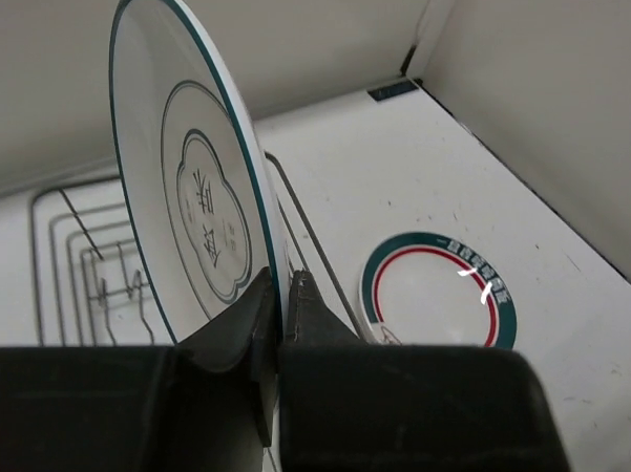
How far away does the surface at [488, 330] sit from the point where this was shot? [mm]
509 millimetres.
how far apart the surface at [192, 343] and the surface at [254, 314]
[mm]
Straight line: 21 millimetres.
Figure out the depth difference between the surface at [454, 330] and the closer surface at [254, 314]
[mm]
Estimated 406 millimetres.
